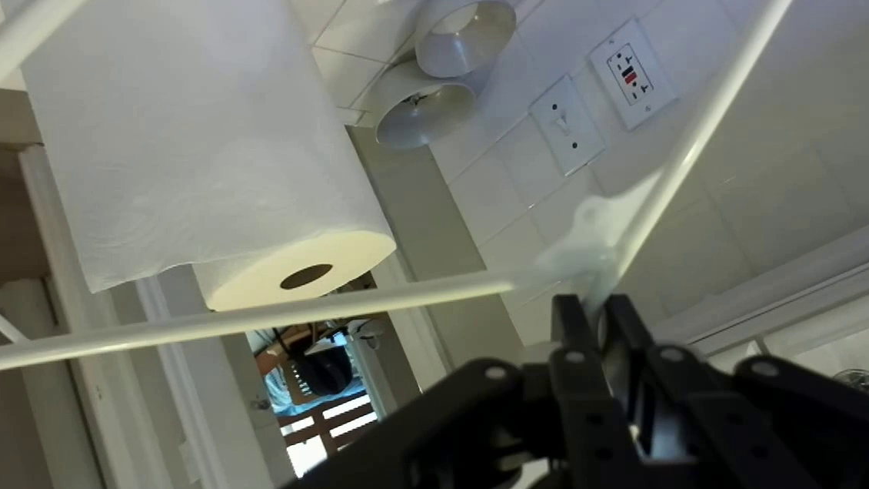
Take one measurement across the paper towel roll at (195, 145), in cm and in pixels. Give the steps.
Real span ~ 21.6 cm
Endpoints: (60, 197), (329, 94)
Span in the image = sqrt((329 - 60)**2 + (197 - 94)**2) = 288 px
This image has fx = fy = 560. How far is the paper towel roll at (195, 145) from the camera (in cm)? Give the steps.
Depth = focal length * real span / span in the image = 560 * 21.6 / 288 = 42.0 cm
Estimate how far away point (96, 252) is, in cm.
34.7
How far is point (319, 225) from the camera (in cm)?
41.9
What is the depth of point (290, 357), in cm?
393.1
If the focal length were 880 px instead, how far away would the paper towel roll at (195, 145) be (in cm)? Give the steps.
Depth = focal length * real span / span in the image = 880 * 21.6 / 288 = 66.0 cm
